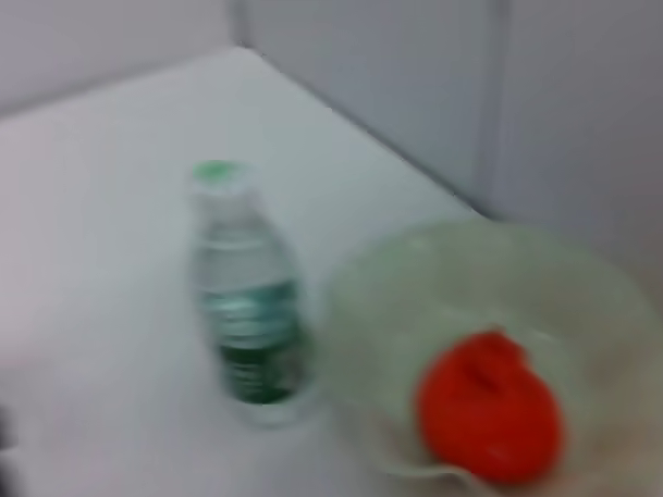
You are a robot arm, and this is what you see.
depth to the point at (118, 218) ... 58 cm
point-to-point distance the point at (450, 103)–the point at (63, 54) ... 43 cm
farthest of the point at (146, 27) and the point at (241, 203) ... The point at (146, 27)
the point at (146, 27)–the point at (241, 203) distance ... 50 cm
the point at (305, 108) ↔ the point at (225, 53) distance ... 16 cm
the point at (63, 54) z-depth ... 71 cm
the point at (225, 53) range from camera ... 80 cm
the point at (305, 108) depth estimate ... 70 cm
